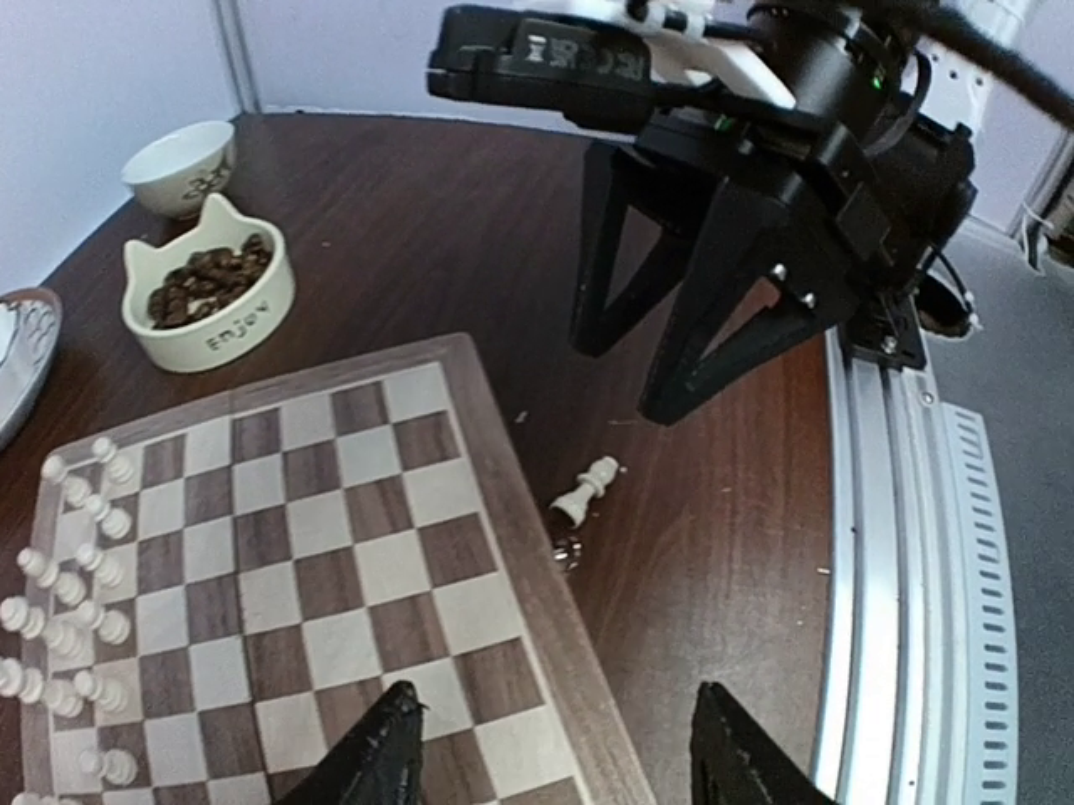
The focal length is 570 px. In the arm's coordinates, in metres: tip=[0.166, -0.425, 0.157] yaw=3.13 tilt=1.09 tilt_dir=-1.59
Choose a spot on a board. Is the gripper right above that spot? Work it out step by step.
Board: at (338, 540)
Going straight down, the gripper lands at: (553, 757)
Gap right in the picture: about -0.098 m
Gap up in the picture: about 0.088 m
Picture right, in the arm's axes = (cos(yaw), sin(yaw)) = (cos(3.13), sin(3.13)) = (-1.000, 0.012)
Picture up, in the arm's axes = (-sin(yaw), cos(yaw)) = (-0.012, -1.000)
Move = gap right * picture right + gap up * picture up = -0.098 * (-1.000, 0.012) + 0.088 * (-0.012, -1.000) = (0.097, -0.089) m
New position = tip + move = (0.166, -0.425) + (0.097, -0.089) = (0.263, -0.514) m
Distance to move = sqrt(0.097^2 + (-0.089)^2) = 0.132 m
Lined up (within 0.02 m)? 0.132 >= 0.02, so no
